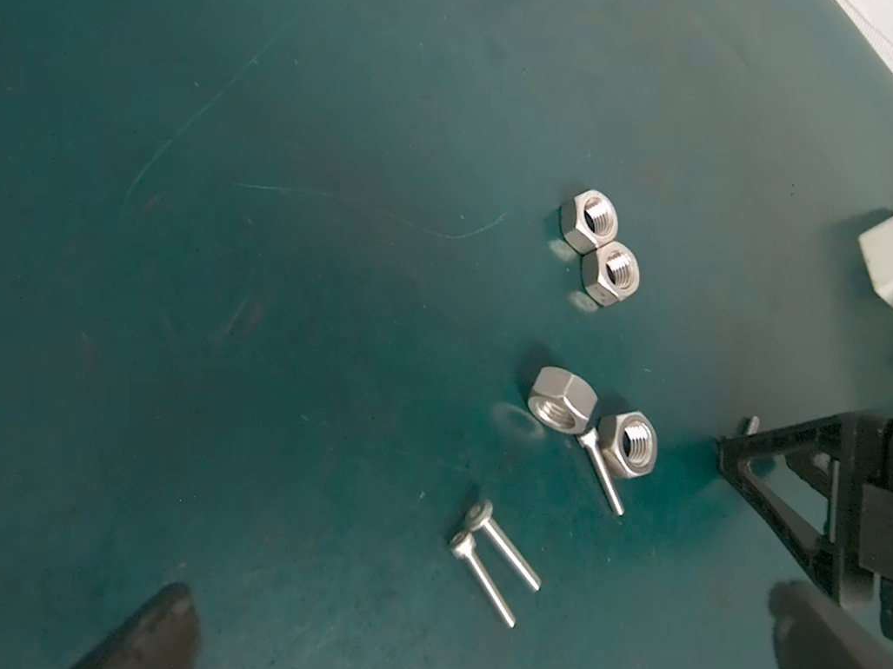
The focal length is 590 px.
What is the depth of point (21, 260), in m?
0.155
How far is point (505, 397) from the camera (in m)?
0.222
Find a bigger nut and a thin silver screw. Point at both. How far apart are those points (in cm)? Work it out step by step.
Bigger nut: pixel (559, 398), depth ≈ 20.9 cm
Thin silver screw: pixel (467, 539), depth ≈ 19.7 cm
Gap across the image ≈ 5.3 cm
Depth gap = 20.9 − 19.7 = 1.2 cm
Distance = √(gap across the image² + depth gap²) = √(5.3² + 1.2²) = 5.4 cm
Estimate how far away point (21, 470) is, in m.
0.145
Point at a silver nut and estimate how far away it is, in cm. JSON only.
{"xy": [589, 220], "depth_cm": 25.9}
